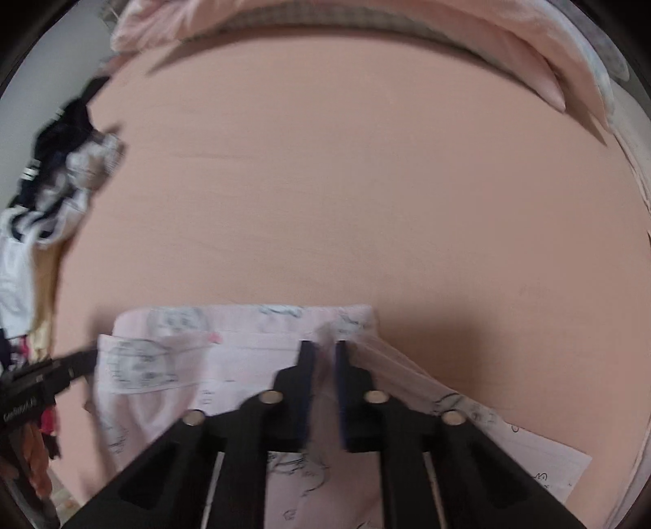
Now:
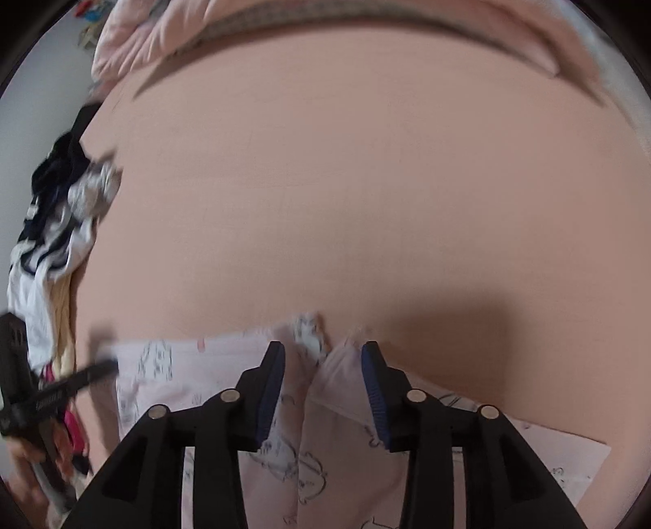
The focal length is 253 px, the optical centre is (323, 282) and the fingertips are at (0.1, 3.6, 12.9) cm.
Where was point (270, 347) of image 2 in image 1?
[303, 347]
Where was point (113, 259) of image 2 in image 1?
[109, 235]
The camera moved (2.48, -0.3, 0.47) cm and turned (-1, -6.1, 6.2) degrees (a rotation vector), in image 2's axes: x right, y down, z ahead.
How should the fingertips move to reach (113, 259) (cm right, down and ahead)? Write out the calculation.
Same point in image 1: (109, 235)
Lens distortion: significant, but it mostly cancels in the depth
Corrected for the turn = (109, 235) rotated by (1, 6.1, -6.2) degrees = (147, 255)
Parallax in x = 147 - 113 = 34 px
Pixels from centre = 147 - 323 = -176 px
Depth = (focal length * move right - pixels from centre * move ahead) / parallax = (253 * 2.48 - (-176) * 0.47) / 34 = (627.44 - (-82.72)) / 34 = 710.16 / 34 = 20.9 cm
Right of the camera: about -23.5 cm
Down from the camera: about -2.6 cm
From the fingertips = (right, down, depth) - fingertips = (-23.5, -2.6, 20.9) - (0.1, 3.6, 12.9) = (-23.6, -6.2, 8.0) cm
Between the fingers? no
